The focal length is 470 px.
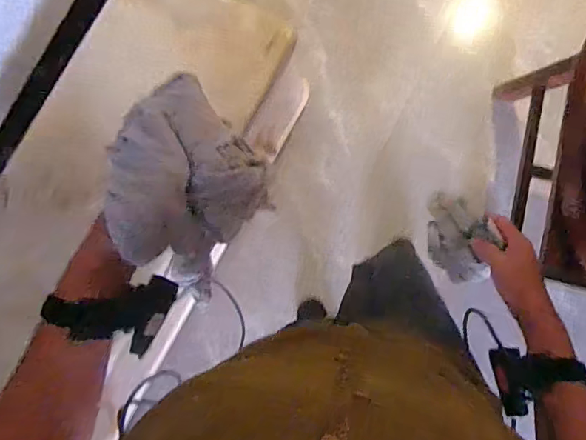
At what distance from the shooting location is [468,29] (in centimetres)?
138.9

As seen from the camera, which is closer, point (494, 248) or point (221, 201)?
point (221, 201)

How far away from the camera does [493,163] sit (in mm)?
1373

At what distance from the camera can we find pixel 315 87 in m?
1.465

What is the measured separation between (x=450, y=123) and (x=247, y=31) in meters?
0.747

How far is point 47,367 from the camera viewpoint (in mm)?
436

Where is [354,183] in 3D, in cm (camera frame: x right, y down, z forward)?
(20.0, -12.0, 146.5)

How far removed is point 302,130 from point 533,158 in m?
0.686

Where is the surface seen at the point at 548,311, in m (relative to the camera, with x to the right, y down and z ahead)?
(0.283, 0.100, 0.497)

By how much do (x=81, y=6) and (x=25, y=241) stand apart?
57.8cm

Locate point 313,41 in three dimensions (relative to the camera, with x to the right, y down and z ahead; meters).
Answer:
(0.070, -0.577, 1.452)

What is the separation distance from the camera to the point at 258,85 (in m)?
0.895

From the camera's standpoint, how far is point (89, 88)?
100.1 cm

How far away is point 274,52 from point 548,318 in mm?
676

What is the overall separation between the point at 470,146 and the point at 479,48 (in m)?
0.315

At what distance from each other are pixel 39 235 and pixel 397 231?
936mm

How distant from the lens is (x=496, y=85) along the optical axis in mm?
1355

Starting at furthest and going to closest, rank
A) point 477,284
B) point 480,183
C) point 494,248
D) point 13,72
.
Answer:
point 480,183 → point 13,72 → point 477,284 → point 494,248

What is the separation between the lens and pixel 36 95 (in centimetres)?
116.3

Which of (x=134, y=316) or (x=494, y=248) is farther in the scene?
(x=494, y=248)

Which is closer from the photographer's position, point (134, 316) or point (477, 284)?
point (134, 316)

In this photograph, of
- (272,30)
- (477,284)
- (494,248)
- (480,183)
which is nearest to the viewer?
(494,248)

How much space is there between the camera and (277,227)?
1.451 m
